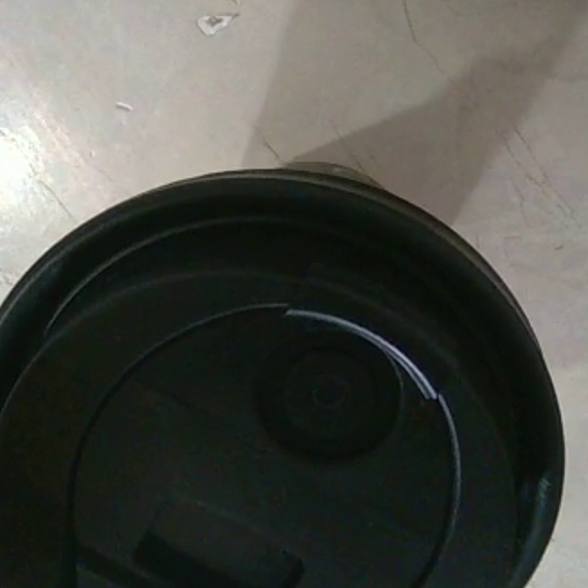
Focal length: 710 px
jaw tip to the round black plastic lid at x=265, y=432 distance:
1.4 centimetres
